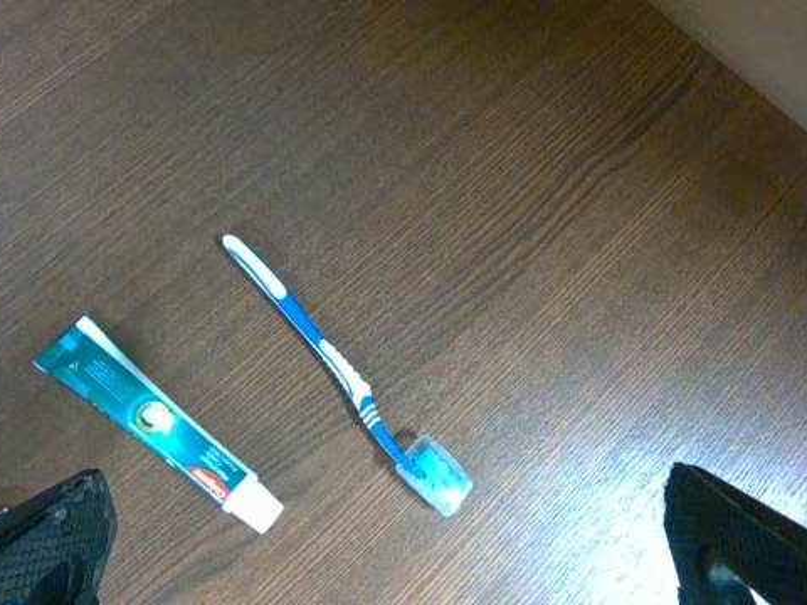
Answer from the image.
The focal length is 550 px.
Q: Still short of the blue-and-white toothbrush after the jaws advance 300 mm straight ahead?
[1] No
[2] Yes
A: 1
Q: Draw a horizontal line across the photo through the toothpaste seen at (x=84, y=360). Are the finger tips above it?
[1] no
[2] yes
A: 1
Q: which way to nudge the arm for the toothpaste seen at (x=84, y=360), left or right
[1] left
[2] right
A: 1
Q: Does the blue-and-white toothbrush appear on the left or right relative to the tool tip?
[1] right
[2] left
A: 1
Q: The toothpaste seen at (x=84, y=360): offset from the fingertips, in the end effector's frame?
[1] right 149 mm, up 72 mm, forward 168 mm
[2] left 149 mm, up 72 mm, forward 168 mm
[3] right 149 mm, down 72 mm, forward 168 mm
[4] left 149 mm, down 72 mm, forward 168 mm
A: 4
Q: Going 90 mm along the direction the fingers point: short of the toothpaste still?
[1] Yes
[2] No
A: 1
